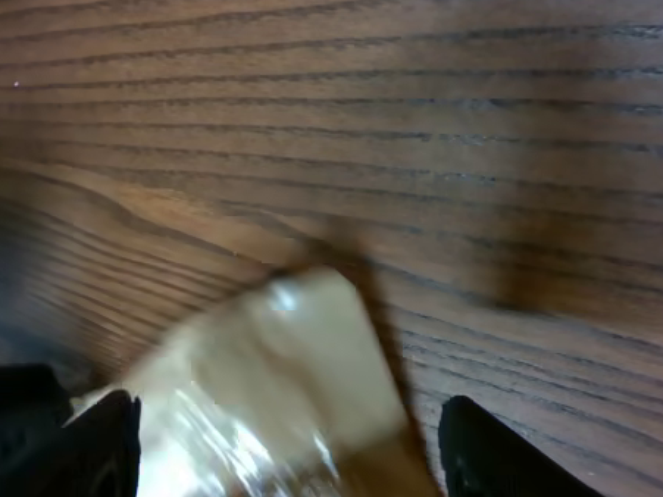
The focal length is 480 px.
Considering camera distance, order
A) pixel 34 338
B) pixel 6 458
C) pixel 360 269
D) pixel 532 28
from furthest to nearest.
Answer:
1. pixel 34 338
2. pixel 6 458
3. pixel 360 269
4. pixel 532 28

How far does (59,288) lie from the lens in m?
0.17

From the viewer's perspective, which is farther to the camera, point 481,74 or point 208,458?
point 208,458

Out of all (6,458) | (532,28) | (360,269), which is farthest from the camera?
(6,458)

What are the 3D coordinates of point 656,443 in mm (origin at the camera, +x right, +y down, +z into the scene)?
(74, 44, 112)

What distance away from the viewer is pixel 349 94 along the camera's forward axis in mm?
115

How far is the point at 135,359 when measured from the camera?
0.554ft

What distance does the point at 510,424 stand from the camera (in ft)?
0.41

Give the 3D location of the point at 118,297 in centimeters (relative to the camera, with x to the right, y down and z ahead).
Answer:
(-7.5, 1.7, 16.3)

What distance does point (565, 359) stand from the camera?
11.4 centimetres

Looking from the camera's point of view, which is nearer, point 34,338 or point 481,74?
point 481,74

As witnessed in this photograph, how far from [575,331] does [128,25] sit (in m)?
0.14

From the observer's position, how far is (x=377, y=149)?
11.6 centimetres

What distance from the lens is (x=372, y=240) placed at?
123 mm

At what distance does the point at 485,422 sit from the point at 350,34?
87 mm

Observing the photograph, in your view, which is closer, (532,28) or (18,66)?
(532,28)

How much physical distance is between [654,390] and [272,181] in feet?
0.34

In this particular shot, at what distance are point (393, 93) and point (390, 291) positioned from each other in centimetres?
4.9

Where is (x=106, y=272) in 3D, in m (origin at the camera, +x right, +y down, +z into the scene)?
(-0.079, 0.008, 0.162)

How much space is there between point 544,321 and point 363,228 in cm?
4.8

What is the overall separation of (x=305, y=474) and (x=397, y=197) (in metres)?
0.09

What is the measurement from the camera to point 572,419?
0.386ft

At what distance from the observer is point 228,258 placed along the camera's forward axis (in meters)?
0.14
